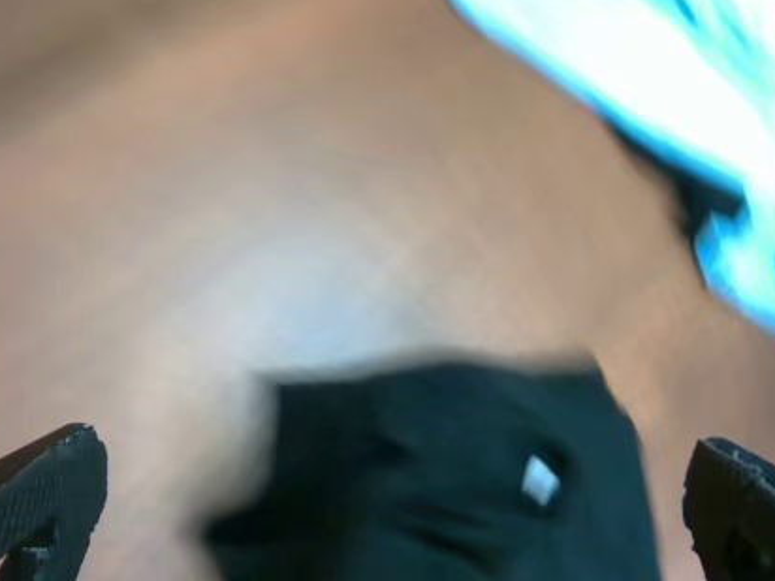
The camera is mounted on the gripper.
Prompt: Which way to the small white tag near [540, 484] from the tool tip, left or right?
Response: right

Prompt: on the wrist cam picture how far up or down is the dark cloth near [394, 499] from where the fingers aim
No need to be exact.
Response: down 22 cm

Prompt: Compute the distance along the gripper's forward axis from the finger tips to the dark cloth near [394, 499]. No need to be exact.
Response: 18 cm

